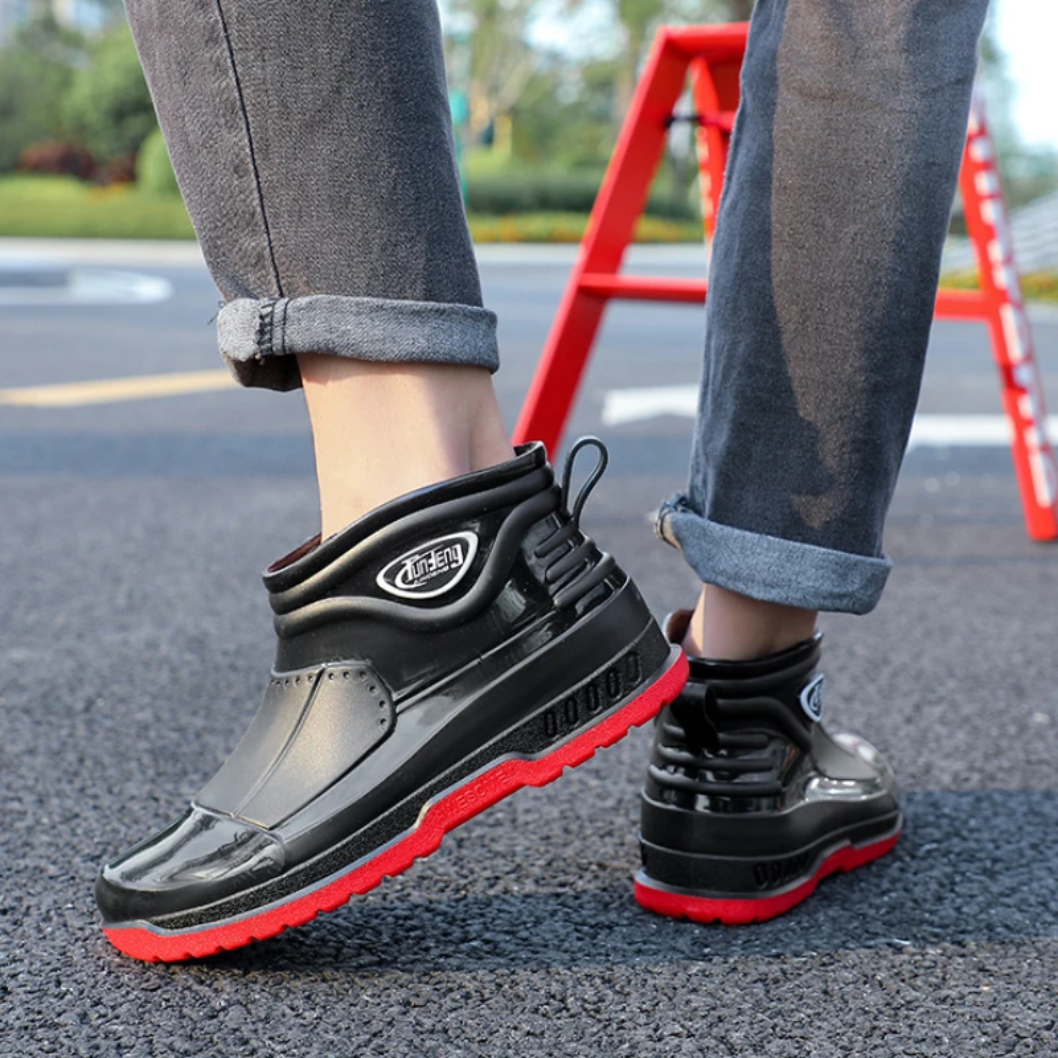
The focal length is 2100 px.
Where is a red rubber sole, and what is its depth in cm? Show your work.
Pixel: (409, 844)
Opposite edges: (143, 959), (687, 673)
Span in the image = sqrt((687 - 143)**2 + (959 - 673)**2) = 615 px
Real span ~ 30.0 cm
Distance from the camera = focal length * real span / span in the image = 2100 * 30.0 / 615 = 102.4 cm
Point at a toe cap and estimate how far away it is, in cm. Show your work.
Pixel: (188, 866)
Opposite edges: (95, 897), (278, 839)
Span in the image = sqrt((278 - 95)**2 + (897 - 839)**2) = 192 px
Real span ~ 9.4 cm
Distance from the camera = focal length * real span / span in the image = 2100 * 9.4 / 192 = 102.8 cm
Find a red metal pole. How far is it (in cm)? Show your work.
Pixel: (605, 244)
Opposite edges: (533, 438), (668, 33)
Span in the image = sqrt((668 - 533)**2 + (438 - 33)**2) = 427 px
Real span ~ 42.6 cm
Distance from the camera = focal length * real span / span in the image = 2100 * 42.6 / 427 = 209.5 cm
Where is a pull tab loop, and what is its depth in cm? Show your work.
Pixel: (590, 478)
Opposite edges: (573, 523), (594, 437)
Span in the image = sqrt((594 - 573)**2 + (523 - 437)**2) = 89 px
Real span ~ 4.6 cm
Distance from the camera = focal length * real span / span in the image = 2100 * 4.6 / 89 = 108.5 cm
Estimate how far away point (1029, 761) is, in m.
1.369
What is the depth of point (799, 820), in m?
1.143
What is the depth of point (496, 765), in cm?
103.5
